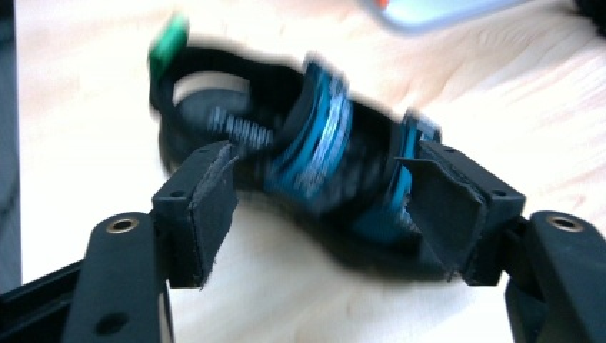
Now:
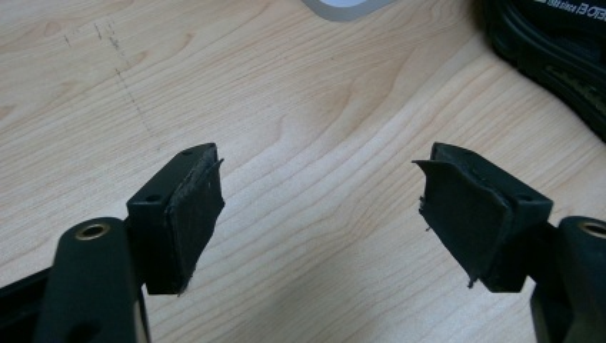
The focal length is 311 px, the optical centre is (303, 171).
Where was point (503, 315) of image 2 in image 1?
hidden
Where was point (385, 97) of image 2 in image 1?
[435, 98]
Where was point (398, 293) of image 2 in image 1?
hidden
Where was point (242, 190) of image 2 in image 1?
hidden
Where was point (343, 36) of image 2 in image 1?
[404, 48]
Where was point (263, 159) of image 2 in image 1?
hidden
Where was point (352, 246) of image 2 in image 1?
hidden
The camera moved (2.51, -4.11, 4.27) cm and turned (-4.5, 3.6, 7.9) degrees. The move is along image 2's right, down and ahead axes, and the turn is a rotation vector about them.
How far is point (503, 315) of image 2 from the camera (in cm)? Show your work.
In image 1: hidden, so can't triangulate
Estimated depth ≈ 14.1 cm
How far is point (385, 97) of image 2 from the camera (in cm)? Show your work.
In image 1: (435, 98)
Lens distortion: small
With the camera's turn undone = (435, 98) rotated by (4.5, -3.6, -7.9) degrees = (403, 57)
Disparity in y = 57 − 97 = -40 px
Pixels from centre = 57 − 171 = -114 px
Depth = (focal length × move down − pixels from centre × move ahead) ÷ disparity = (311 × (-4.11) − (-114) × 4.27) ÷ (-40) = (-1278.21 − (-486.78)) ÷ (-40) = -791.43 ÷ (-40) = 19.8 cm
